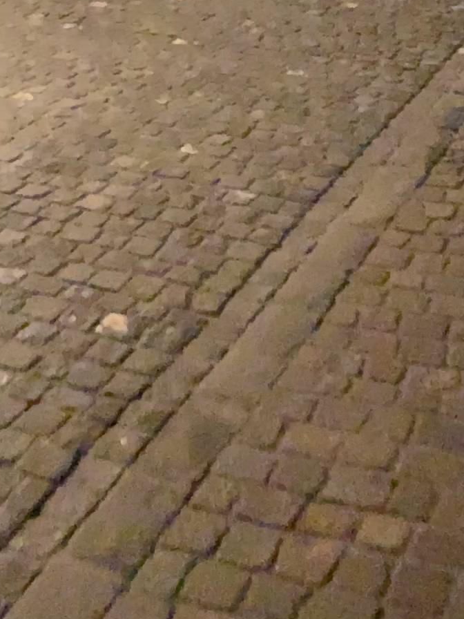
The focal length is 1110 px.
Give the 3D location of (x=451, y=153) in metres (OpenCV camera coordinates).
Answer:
(0.72, -0.51, 3.60)

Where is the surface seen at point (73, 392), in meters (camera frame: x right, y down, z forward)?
(-0.34, 0.18, 2.42)

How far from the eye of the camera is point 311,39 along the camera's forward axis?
15.7 ft

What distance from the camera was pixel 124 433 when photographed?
229 cm

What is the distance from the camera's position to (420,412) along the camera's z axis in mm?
2308

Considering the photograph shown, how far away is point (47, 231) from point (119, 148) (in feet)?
2.13

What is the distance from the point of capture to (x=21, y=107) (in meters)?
3.97

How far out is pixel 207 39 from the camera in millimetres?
4744

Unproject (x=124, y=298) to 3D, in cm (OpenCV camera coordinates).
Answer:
(-27, -3, 277)

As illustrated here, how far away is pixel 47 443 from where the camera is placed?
226 centimetres

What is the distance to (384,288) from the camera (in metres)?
2.80

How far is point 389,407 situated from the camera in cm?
233

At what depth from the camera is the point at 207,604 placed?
1.86m

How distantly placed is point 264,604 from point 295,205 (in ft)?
5.33
